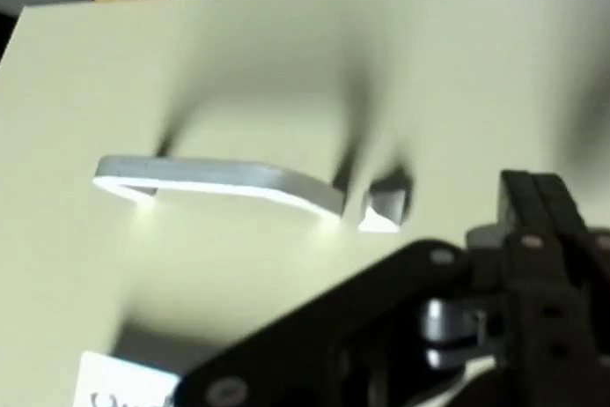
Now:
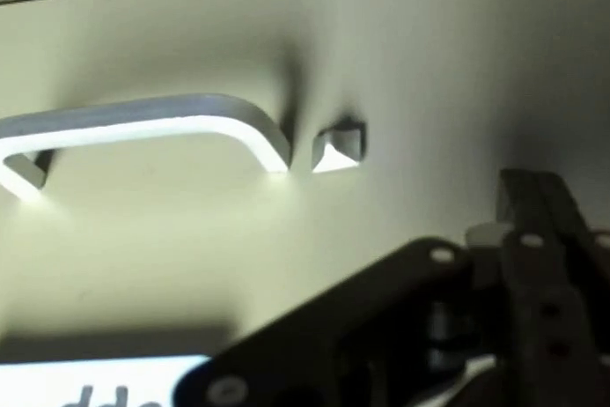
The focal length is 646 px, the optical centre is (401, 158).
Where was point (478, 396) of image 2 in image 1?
on the gripper
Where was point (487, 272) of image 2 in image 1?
on the gripper
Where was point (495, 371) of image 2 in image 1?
on the gripper
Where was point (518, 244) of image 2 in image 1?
on the gripper
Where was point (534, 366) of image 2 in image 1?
on the gripper
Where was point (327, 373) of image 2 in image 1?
on the gripper
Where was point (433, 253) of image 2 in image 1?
on the gripper
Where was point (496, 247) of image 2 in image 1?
on the gripper
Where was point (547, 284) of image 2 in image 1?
on the gripper
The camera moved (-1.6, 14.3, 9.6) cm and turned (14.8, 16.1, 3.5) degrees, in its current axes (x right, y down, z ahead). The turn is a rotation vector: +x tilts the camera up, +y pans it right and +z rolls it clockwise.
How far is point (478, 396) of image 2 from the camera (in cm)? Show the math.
Same point in image 1: it moves with the camera, so can't triangulate
Depth by eye ~ 8.9 cm
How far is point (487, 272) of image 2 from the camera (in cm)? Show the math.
Same point in image 1: it moves with the camera, so can't triangulate
Depth by eye ~ 12.5 cm
